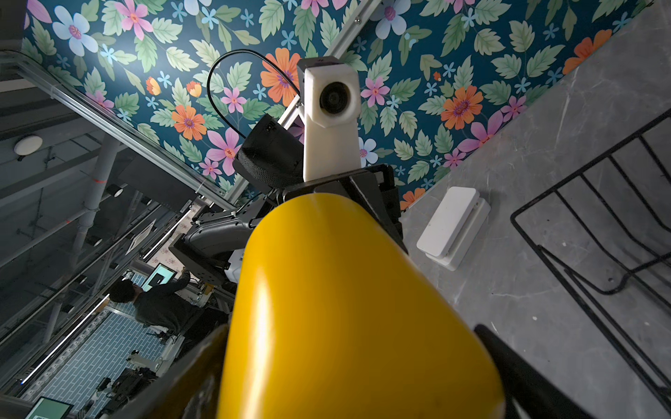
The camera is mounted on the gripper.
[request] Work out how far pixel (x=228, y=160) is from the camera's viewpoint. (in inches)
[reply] approximately 26.8 inches
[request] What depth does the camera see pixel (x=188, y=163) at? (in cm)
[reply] approximately 68.9 centimetres
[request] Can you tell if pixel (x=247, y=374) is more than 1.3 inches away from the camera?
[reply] yes
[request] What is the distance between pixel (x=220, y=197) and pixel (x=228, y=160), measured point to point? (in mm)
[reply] approximately 114 millimetres
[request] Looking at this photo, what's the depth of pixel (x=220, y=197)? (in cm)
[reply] approximately 71.7 centimetres
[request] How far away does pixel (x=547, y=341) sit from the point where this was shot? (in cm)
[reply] approximately 28.1 centimetres
